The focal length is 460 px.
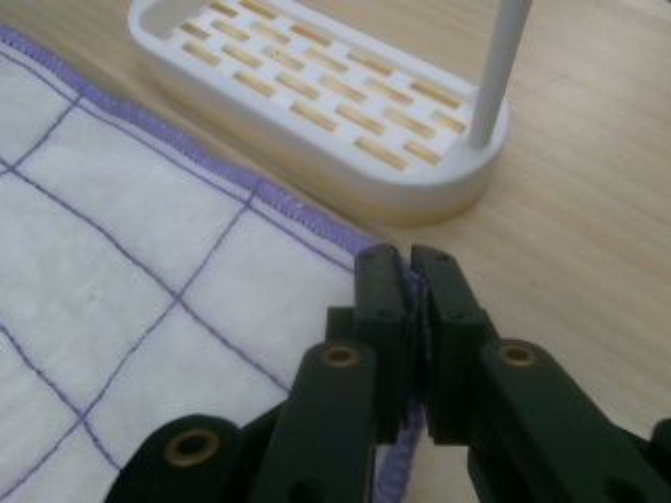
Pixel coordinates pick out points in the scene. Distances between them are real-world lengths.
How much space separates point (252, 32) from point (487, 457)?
0.195 m

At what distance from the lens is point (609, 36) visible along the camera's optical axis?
0.203 meters

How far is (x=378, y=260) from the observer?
0.331ft

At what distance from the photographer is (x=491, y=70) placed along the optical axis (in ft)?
0.400

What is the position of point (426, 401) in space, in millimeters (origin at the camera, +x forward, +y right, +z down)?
(84, 17, 28)

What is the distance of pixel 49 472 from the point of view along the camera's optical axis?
136 millimetres

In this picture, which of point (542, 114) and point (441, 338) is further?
point (542, 114)

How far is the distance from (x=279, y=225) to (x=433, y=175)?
0.058 metres

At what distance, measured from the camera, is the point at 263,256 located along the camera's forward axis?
0.162 metres

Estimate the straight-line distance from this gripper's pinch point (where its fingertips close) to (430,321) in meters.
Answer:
0.029

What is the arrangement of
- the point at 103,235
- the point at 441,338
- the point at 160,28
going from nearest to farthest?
the point at 441,338, the point at 103,235, the point at 160,28

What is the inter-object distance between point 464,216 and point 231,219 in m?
0.085

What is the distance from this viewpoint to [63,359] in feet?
0.496

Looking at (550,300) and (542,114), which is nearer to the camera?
(550,300)

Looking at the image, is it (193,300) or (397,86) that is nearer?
(193,300)

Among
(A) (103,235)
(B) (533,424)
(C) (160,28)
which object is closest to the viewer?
(B) (533,424)

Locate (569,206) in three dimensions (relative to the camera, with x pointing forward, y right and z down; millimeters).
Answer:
(164, 86, -17)

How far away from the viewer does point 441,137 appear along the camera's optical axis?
0.167 meters

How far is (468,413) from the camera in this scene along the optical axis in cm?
7.7

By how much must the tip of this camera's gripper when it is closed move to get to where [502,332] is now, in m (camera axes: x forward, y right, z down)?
(0.032, 0.039, 0.017)

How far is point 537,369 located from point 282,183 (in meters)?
0.130

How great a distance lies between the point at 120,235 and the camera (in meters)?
0.171

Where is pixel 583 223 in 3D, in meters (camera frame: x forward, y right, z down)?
(0.160, 0.090, -0.010)

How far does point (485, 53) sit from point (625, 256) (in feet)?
0.359

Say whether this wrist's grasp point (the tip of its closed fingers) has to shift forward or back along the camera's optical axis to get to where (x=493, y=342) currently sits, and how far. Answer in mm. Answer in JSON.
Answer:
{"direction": "back", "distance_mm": 39}

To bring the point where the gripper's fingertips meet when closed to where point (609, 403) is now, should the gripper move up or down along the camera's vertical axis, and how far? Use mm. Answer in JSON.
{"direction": "down", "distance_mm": 37}

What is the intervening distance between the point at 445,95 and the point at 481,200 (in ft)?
0.146
